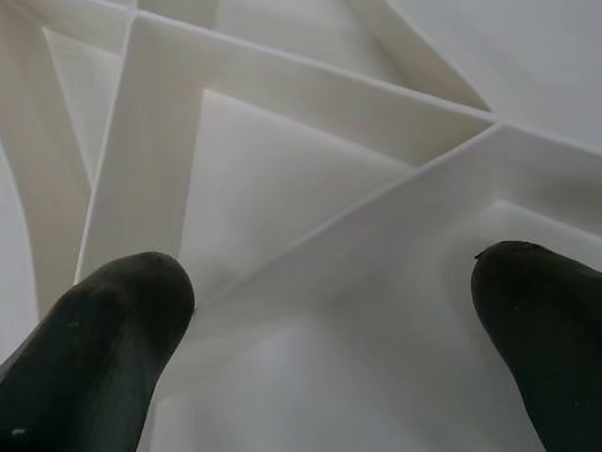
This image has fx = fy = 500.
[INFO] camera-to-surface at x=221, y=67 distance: 139 millimetres
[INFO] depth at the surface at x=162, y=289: 87 millimetres
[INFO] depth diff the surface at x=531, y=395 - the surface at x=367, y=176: -37 millimetres
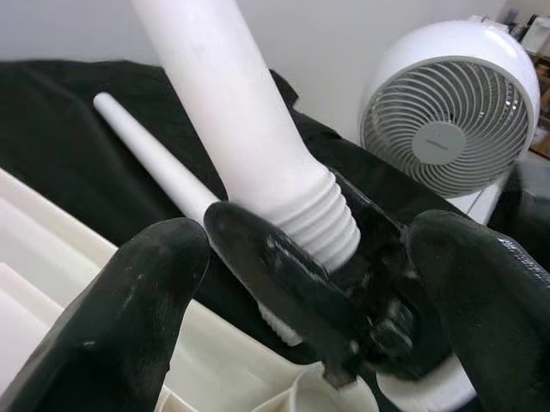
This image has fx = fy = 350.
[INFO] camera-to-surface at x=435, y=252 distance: 89 millimetres
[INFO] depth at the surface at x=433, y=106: 470 millimetres
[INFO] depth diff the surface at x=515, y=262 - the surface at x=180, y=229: -21 millimetres
